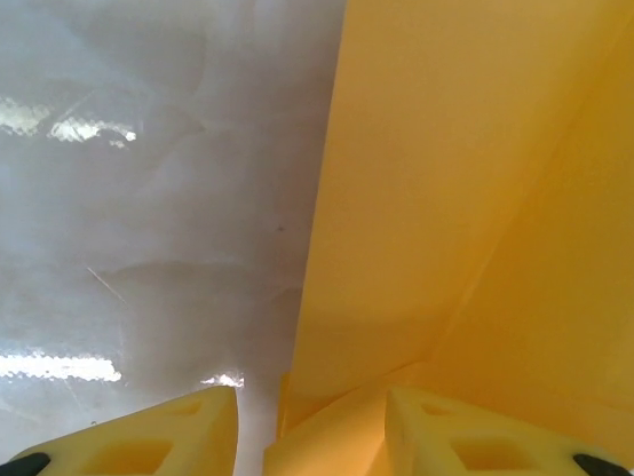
Question: The spot at pixel (435, 295): how much farther than the spot at pixel (5, 177), in cm? Leave out the unit.
Answer: 2.5

Question: What's the distance to the spot at pixel (14, 268) from the camera position, in cm? Leave out the unit.
Answer: 9.0

Question: What's the camera depth reading for the spot at pixel (421, 435), in cm? Leave out the unit.
Answer: 6.9

